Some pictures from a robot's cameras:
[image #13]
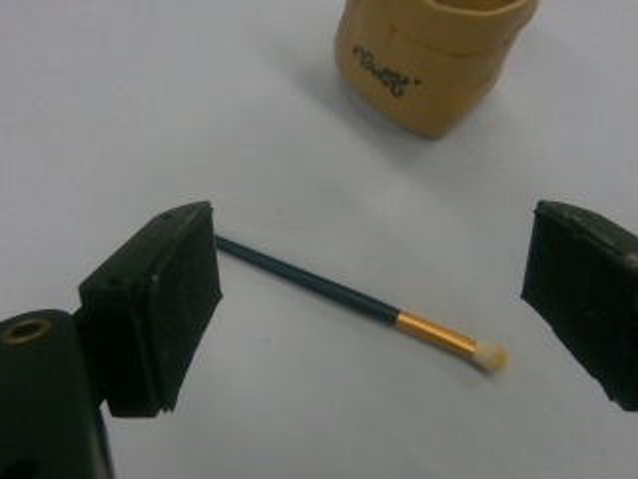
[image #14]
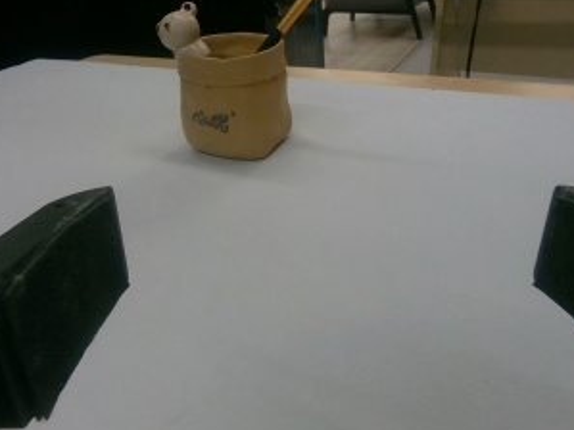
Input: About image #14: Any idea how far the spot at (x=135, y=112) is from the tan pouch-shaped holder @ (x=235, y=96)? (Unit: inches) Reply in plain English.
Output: The distance is about 7.3 inches.
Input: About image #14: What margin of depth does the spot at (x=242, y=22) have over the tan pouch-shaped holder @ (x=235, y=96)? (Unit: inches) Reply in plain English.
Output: 47.1 inches behind.
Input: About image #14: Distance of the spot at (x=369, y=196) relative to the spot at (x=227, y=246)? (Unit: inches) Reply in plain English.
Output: That's roughly 3.7 inches.
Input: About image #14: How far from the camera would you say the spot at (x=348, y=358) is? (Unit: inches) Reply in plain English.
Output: I'd say 6.6 inches.
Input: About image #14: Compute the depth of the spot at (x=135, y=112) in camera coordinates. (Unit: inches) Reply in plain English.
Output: Roughly 16.8 inches from the viewpoint.
